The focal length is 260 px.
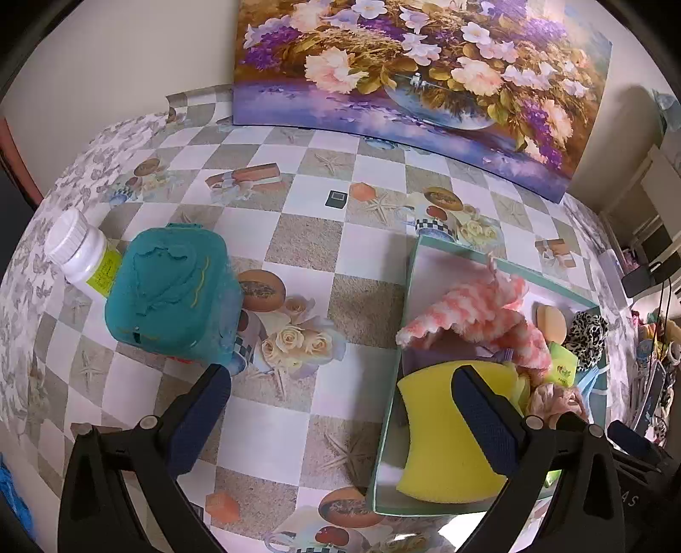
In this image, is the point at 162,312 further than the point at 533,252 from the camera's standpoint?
No

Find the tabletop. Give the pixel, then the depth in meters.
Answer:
(307, 243), 0.249 meters

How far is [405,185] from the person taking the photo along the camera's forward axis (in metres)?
0.297

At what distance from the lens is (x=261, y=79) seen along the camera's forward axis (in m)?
0.277

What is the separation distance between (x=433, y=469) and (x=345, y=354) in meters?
0.113

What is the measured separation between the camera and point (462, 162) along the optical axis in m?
0.343

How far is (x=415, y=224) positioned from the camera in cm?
27.1

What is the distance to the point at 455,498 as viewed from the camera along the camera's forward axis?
11.6 centimetres

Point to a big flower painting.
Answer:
[409,64]

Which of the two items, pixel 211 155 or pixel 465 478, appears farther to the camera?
pixel 211 155

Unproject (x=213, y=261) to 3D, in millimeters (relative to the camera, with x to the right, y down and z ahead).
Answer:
(-73, -18, 139)

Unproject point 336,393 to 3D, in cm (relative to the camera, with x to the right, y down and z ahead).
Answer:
(-0.2, 7.9, 19.4)

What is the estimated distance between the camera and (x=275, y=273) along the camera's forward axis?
23.2cm

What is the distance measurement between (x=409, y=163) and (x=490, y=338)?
0.848 feet

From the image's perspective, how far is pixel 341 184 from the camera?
11.28 inches

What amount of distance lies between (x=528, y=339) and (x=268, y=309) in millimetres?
224

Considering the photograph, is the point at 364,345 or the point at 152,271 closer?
the point at 152,271

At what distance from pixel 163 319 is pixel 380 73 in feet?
1.239

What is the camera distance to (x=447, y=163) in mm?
332
